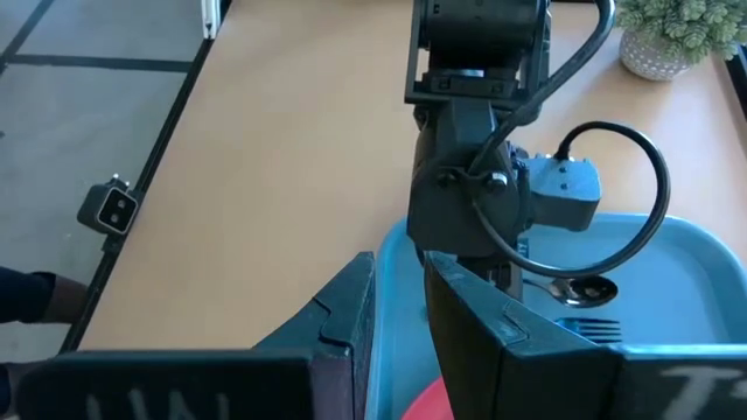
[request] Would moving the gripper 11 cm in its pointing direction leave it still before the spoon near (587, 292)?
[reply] Yes
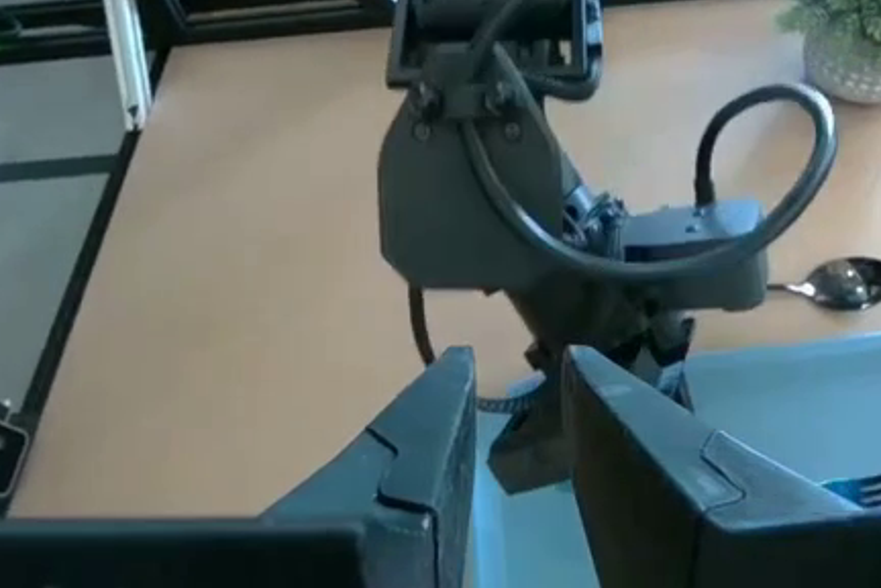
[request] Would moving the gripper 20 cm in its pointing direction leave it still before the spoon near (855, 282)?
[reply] Yes
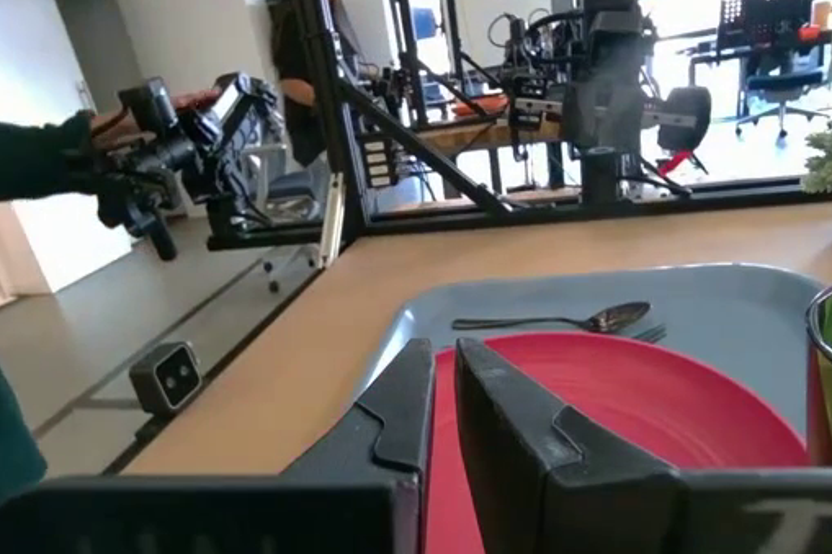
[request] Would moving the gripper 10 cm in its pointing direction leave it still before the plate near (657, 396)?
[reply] Yes
